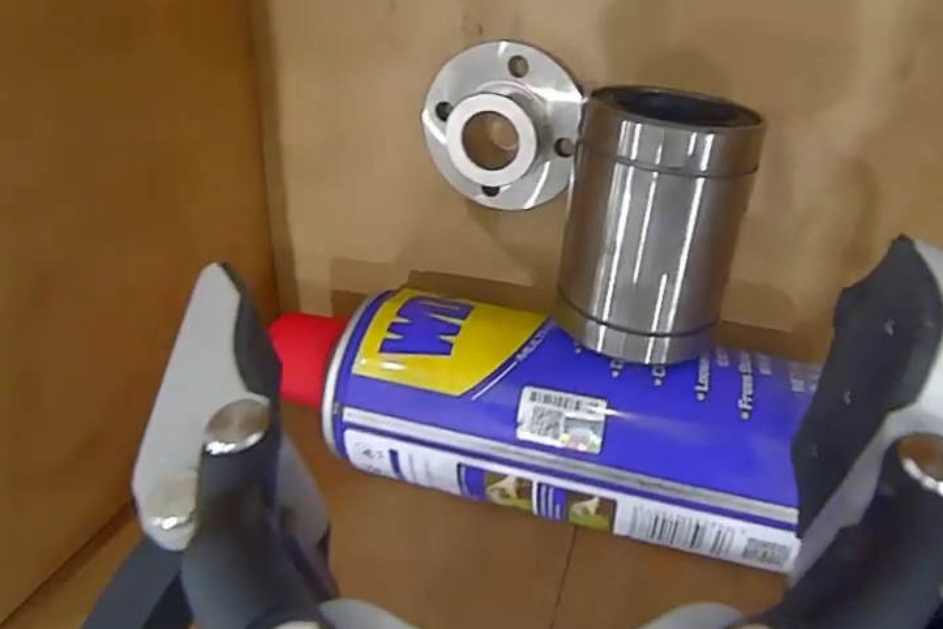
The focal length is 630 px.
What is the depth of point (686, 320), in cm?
17.4
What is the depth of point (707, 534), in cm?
17.8
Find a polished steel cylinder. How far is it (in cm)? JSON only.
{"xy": [651, 215], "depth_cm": 16.2}
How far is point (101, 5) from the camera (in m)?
0.163
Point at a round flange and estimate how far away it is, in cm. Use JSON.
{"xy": [504, 123], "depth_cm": 20.9}
